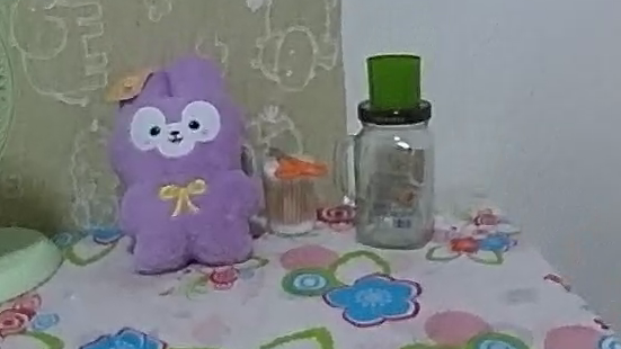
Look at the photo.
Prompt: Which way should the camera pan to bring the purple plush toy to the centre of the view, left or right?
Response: left

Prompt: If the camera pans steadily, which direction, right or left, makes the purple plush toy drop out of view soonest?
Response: right

